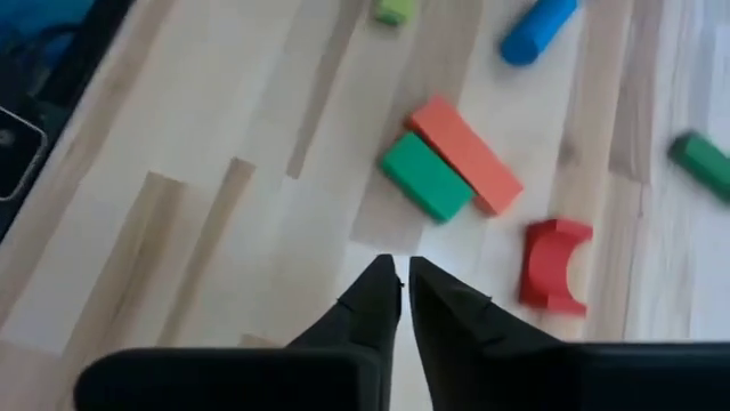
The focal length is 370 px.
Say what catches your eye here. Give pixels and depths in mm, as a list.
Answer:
- green block (424, 176): 243 mm

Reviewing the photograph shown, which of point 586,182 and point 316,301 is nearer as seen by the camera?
point 316,301

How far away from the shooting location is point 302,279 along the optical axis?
0.754ft

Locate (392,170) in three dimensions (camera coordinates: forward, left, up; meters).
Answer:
(0.241, -0.014, 0.023)

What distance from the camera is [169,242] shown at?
0.720 feet

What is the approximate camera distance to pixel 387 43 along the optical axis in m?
0.272

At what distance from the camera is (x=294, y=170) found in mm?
242

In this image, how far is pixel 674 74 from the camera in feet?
1.044

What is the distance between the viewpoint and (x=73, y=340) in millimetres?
201

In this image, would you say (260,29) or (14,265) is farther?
(260,29)

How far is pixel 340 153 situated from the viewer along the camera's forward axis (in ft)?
0.819

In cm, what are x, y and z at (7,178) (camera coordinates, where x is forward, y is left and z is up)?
(19.1, 19.0, 1.5)

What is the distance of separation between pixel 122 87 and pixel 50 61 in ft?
0.129

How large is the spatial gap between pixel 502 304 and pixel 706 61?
29.8cm

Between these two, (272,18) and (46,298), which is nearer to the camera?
(46,298)

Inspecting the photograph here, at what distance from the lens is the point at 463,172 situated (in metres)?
0.248

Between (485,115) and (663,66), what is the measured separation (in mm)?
181

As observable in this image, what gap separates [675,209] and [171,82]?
385 millimetres
